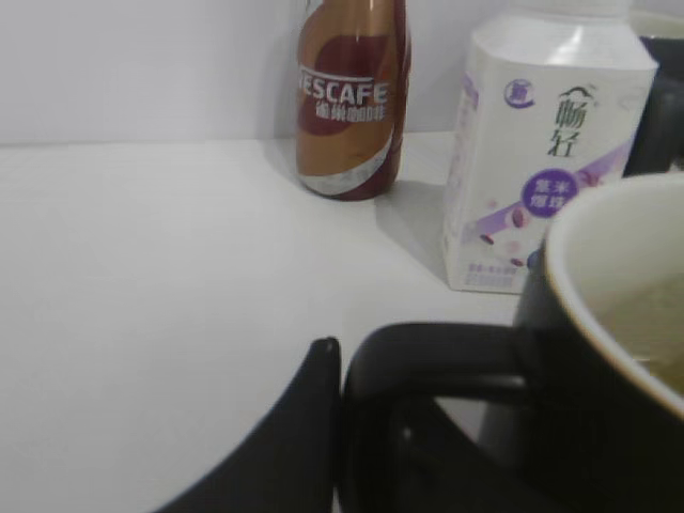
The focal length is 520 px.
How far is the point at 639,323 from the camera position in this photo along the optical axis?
0.116 meters

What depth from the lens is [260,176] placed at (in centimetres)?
29.2

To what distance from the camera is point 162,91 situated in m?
0.308

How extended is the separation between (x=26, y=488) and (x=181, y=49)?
237 mm

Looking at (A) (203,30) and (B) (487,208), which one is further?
(A) (203,30)

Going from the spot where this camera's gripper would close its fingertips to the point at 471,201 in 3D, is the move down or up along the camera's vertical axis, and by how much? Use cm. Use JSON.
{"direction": "up", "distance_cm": 4.6}

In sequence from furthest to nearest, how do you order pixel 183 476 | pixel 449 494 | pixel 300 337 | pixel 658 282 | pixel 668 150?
pixel 668 150
pixel 300 337
pixel 183 476
pixel 658 282
pixel 449 494

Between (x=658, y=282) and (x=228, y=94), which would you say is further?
(x=228, y=94)

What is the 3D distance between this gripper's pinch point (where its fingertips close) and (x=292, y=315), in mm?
78

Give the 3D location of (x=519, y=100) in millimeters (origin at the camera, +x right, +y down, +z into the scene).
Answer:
(58, -45, 172)

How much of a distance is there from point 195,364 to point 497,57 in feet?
0.461

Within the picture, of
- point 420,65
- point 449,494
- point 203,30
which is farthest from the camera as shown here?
point 420,65

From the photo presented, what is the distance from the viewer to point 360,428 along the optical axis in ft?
0.285

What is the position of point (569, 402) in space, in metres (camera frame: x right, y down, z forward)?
(0.032, 0.023, 0.075)

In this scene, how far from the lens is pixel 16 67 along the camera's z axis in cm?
28.5

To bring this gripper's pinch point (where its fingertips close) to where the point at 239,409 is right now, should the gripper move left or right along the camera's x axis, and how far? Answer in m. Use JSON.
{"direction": "left", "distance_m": 0.033}

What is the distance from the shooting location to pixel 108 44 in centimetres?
28.9

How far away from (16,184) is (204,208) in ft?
0.326

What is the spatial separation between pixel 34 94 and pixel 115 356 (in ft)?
0.635

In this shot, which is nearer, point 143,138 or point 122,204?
point 122,204

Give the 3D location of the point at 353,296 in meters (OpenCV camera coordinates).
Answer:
(0.004, 0.023, 0.207)

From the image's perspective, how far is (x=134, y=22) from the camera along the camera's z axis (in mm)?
286

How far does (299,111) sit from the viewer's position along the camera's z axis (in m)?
0.260

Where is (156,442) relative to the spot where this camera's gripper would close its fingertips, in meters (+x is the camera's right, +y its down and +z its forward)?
(-0.054, 0.025, 0.027)

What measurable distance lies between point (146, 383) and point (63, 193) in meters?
0.142

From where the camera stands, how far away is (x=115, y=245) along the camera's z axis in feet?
0.750

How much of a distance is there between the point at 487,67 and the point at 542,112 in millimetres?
23
